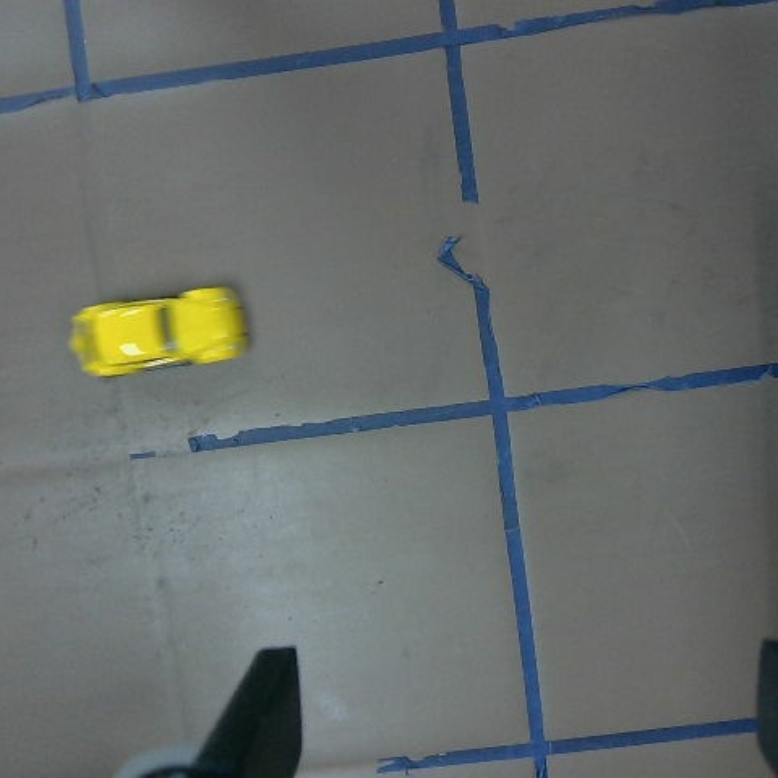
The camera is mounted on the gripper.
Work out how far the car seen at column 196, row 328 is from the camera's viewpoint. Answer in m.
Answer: Depth: 0.491 meters.
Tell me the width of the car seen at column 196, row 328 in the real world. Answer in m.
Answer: 0.043 meters or so.
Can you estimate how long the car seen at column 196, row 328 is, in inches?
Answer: About 4.8 inches.
